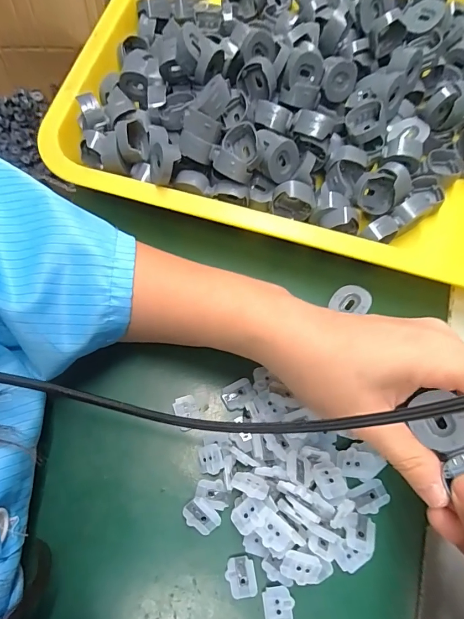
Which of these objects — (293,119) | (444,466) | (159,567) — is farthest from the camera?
(293,119)

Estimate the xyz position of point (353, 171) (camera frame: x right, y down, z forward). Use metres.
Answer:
(0.087, -0.094, 0.311)

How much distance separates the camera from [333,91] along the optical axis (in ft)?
1.08

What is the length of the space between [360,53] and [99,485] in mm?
383

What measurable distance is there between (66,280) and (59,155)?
13.1 cm

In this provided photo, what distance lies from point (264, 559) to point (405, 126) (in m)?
0.32

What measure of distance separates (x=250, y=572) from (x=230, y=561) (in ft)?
0.04

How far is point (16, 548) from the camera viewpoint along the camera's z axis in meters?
0.18

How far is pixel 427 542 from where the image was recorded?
0.22 metres

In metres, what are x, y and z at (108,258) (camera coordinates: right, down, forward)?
(-0.069, -0.025, 0.216)

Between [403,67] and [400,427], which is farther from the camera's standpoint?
[403,67]

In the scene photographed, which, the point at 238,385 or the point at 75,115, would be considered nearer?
the point at 238,385

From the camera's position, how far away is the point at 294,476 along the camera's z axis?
21.0 centimetres

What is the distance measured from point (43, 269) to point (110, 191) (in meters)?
0.10

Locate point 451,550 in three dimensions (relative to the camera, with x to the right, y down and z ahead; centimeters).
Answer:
(12.7, 14.2, 21.3)

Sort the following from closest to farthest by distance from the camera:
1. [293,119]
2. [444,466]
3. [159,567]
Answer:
[444,466] → [159,567] → [293,119]

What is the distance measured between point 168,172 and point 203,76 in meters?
0.07

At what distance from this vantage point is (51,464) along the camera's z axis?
0.23m

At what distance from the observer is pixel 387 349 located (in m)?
0.18

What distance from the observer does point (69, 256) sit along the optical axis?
0.699 ft

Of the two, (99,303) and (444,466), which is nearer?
(444,466)

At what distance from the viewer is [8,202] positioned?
0.23m

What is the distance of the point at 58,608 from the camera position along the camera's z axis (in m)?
0.19
